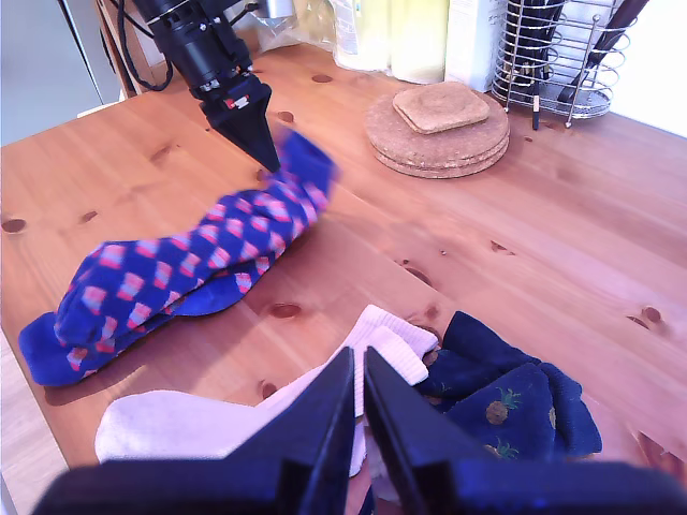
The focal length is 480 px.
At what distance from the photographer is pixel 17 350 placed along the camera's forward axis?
43.3 cm

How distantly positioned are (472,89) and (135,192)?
1.482ft

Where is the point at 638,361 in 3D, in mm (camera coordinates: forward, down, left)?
(395, 82, -232)

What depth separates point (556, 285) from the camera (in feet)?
1.498

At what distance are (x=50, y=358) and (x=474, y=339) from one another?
33.4cm

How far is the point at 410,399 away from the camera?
9.9 centimetres

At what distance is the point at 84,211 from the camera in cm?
57.4

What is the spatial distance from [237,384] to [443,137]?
374 mm

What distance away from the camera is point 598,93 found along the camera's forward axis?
25.36 inches

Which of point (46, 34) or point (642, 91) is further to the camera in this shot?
point (46, 34)

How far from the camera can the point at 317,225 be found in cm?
53.5

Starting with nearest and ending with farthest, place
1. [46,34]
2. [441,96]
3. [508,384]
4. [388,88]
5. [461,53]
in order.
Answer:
[508,384] < [441,96] < [461,53] < [388,88] < [46,34]

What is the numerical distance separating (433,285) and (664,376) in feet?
0.650

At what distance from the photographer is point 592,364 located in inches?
15.54

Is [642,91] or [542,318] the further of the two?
[642,91]

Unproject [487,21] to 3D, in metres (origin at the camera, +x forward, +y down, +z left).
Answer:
(0.650, -0.317, -0.182)

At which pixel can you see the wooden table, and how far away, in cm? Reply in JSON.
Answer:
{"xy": [601, 225], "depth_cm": 51.3}

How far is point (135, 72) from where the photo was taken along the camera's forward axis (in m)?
0.788
